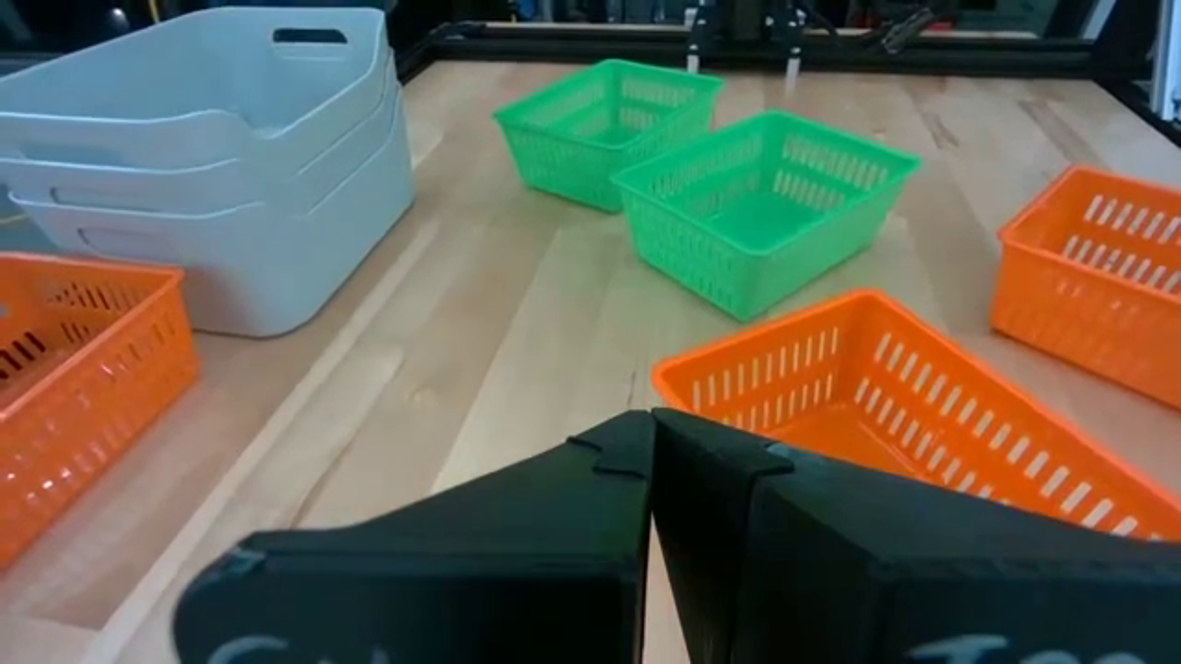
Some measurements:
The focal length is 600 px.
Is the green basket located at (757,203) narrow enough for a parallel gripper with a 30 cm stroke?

yes

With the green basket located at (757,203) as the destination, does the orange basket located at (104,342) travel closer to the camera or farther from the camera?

farther

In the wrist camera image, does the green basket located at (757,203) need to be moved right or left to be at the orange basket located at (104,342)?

left

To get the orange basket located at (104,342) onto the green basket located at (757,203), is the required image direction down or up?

up

